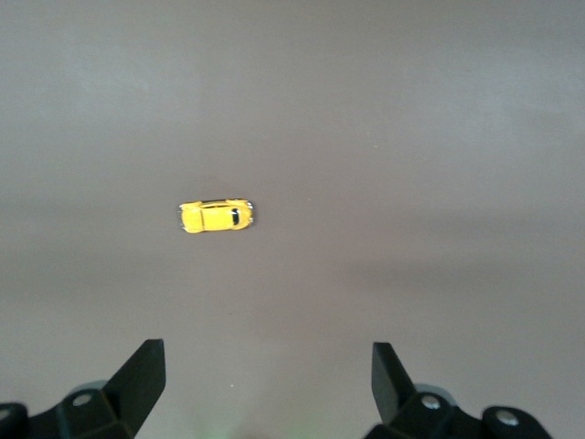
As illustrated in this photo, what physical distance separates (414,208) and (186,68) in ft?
1.29

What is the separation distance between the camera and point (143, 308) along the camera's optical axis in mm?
589

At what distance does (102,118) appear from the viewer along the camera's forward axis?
0.52 metres

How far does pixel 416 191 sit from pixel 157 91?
41.0cm

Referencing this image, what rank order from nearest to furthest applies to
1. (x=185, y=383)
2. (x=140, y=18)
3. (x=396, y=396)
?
(x=396, y=396) < (x=140, y=18) < (x=185, y=383)

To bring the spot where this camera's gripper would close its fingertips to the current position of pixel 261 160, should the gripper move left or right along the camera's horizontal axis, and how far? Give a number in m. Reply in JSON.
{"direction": "left", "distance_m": 0.038}

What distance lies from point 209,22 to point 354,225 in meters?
0.36

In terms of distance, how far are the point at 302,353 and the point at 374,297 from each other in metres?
0.16

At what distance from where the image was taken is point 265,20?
485 millimetres

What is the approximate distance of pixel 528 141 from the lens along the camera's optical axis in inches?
20.38

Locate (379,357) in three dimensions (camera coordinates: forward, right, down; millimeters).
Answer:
(136, 33, 52)

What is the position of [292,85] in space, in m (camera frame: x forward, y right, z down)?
(0.505, -0.003, -0.194)

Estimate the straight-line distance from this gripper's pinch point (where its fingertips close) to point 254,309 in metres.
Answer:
0.43

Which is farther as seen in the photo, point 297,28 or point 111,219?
point 111,219

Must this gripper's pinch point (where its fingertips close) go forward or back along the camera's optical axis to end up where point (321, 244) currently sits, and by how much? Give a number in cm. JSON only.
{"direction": "forward", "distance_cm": 39.4}

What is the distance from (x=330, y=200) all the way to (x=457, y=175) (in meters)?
0.20

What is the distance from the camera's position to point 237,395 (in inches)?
24.58

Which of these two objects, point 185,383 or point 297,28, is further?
point 185,383

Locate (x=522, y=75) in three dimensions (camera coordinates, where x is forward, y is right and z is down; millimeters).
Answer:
(498, 323, -207)

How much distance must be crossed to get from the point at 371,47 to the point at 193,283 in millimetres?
449

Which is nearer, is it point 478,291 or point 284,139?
point 284,139

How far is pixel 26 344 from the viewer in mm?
605

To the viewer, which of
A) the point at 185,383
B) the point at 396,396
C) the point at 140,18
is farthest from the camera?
the point at 185,383

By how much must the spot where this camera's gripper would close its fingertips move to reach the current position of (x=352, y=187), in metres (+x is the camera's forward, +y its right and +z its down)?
(0.373, 0.098, -0.111)

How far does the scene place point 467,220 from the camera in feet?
1.79

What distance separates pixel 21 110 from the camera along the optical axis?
0.52 metres

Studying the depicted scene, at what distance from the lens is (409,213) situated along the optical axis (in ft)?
1.79
